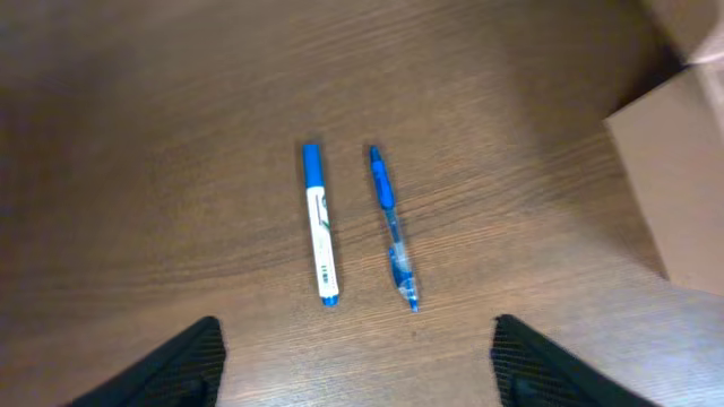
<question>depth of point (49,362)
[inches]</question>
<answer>14.8 in</answer>
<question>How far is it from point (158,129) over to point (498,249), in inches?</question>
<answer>13.5 in</answer>
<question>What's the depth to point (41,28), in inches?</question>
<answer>15.9 in</answer>
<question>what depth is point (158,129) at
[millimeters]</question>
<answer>367 mm</answer>
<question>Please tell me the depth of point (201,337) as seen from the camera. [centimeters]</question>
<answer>8.2 cm</answer>
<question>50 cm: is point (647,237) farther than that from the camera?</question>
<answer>no</answer>
